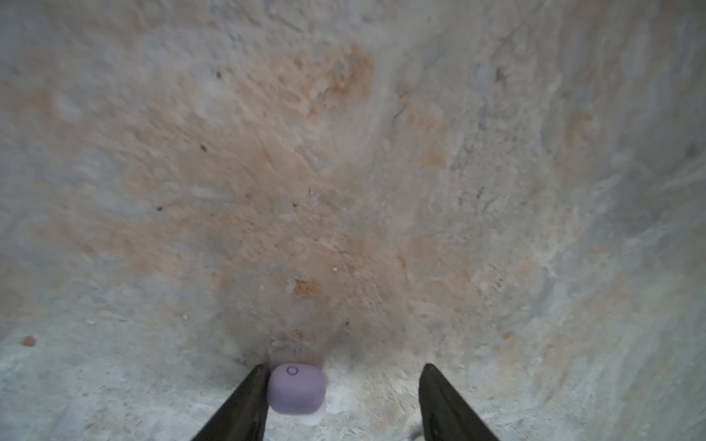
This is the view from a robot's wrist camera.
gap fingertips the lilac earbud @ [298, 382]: 15mm
